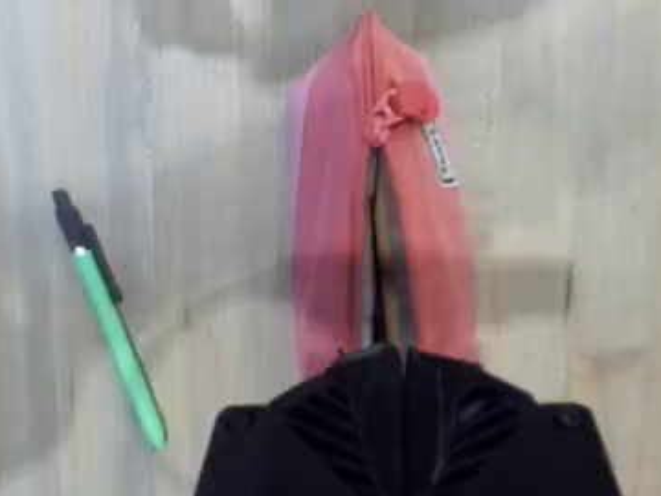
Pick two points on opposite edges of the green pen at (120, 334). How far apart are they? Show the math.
True size ≈ 14.5 cm
Edge pixels: (63, 192), (165, 446)
Apparent size = √((165 - 63)² + (446 - 192)²) = 274 px
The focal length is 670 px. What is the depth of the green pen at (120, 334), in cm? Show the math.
Depth = focal length × true size / apparent size = 670 × 14.5 / 274 = 35.5 cm
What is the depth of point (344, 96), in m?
0.282
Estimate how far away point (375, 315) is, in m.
0.289
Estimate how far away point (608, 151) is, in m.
0.367
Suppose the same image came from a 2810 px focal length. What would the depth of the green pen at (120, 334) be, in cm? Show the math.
Depth = focal length × true size / apparent size = 2810 × 14.5 / 274 = 148.7 cm
